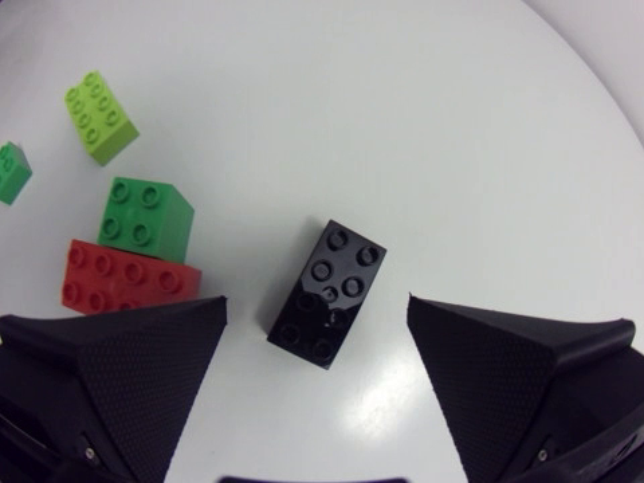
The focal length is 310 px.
Is the black two-by-four brick near (329, 294) farther from the camera than the green brick near (146, 216), or is it the other way around?
A. the black two-by-four brick B. the green brick
-> A
I'm trying to figure out if the red brick near (129, 274) or the spot at (319, 474) is closer to the camera. Which?
A. the spot at (319, 474) B. the red brick near (129, 274)
-> B
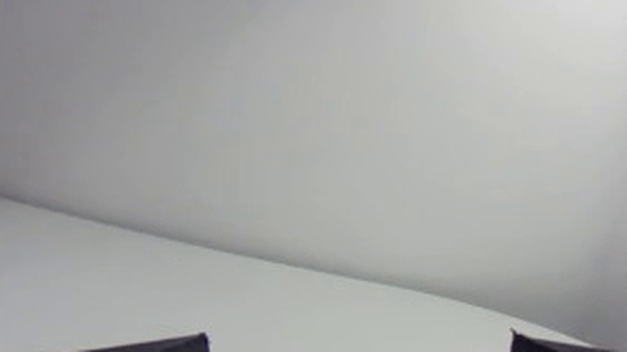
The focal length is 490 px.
Is the spot at (135, 337) farther from the camera than the spot at (152, 98), or is it the other way around?
A. the spot at (135, 337) B. the spot at (152, 98)
-> B
I'm trying to figure out if the spot at (452, 225) or the spot at (478, 333) is closer to the camera. Which?
A. the spot at (478, 333) B. the spot at (452, 225)
-> A
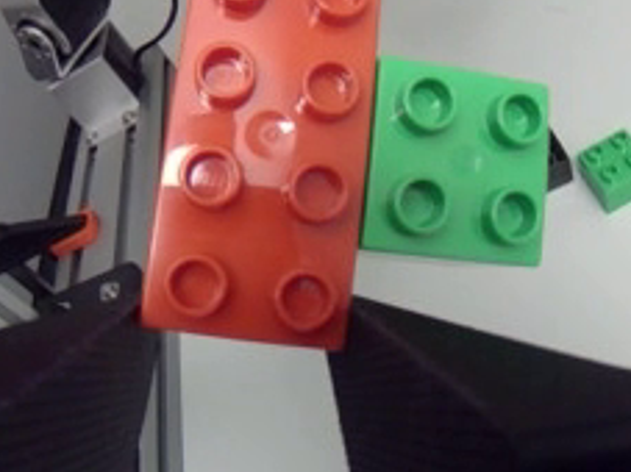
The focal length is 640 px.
Is the spot at (48, 279) farther from the camera than the small green brick near (618, 170), or is it the other way around?
A. the spot at (48, 279) B. the small green brick near (618, 170)
-> A
I'm trying to figure out if the spot at (412, 340) or the red brick near (262, 129) is closer to the camera. Which?
A. the spot at (412, 340) B. the red brick near (262, 129)
-> A
